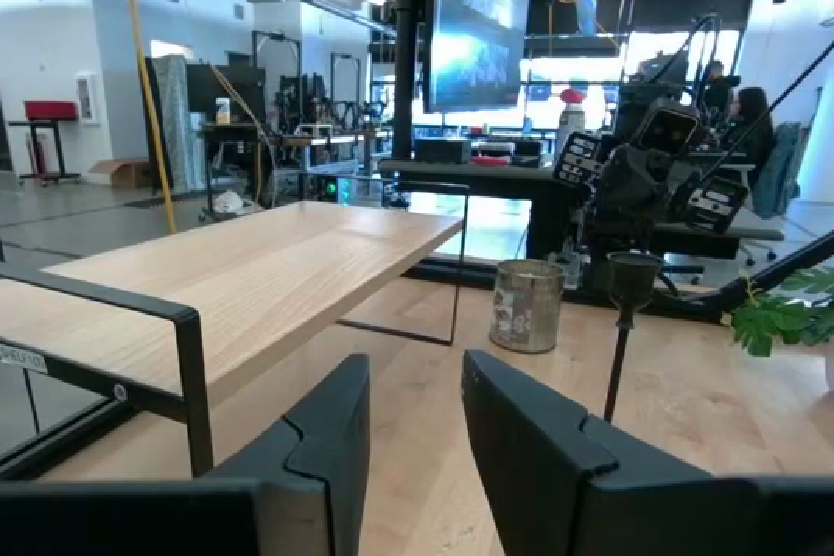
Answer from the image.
is the black holder at (635, 267) left of the jaws no
How far does the arm still need to advance before the fingertips are even with the black holder at (635, 267)? I need it in m. Tell me briefly. 0.188m.
